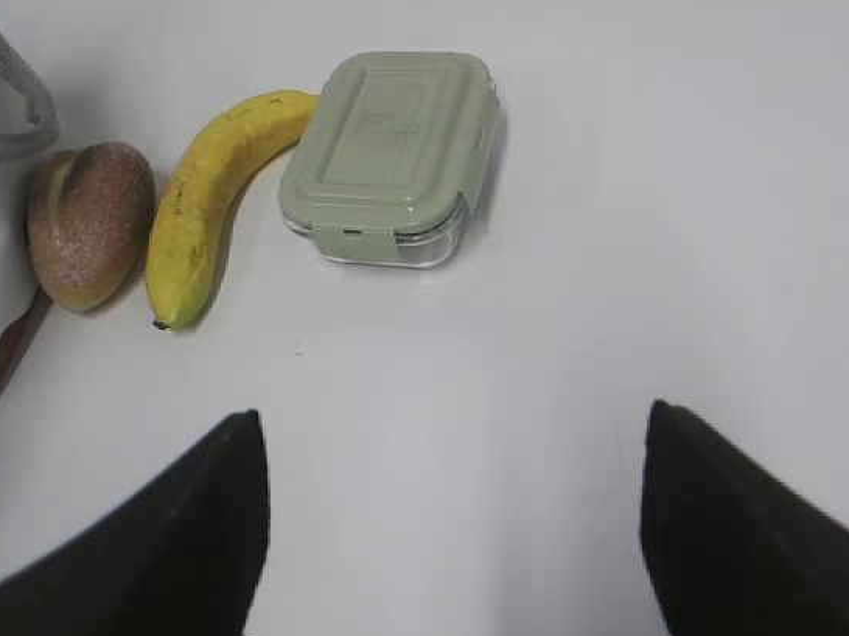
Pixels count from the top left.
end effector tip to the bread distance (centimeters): 37.9
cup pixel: not in view
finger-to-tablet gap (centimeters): no tablet in view
